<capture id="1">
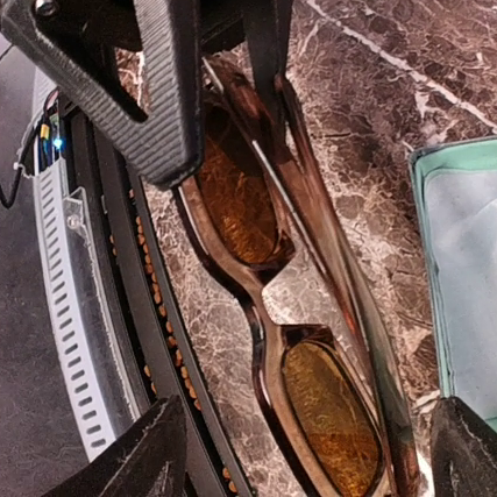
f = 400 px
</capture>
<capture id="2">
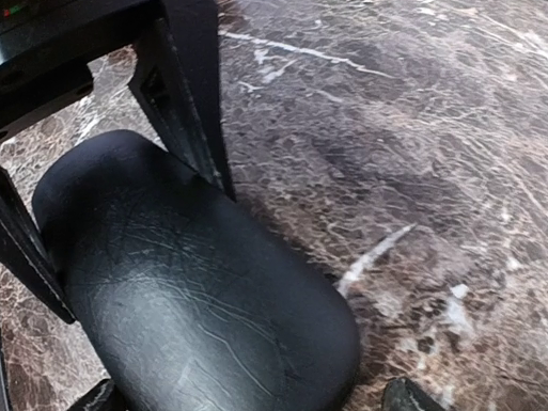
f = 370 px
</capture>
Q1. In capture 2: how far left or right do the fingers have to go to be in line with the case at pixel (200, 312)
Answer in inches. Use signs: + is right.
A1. -0.5

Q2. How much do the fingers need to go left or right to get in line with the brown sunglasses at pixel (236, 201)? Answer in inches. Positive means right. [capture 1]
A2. -0.7

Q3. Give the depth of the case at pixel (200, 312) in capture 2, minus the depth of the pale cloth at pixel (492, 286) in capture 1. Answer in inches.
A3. -4.2

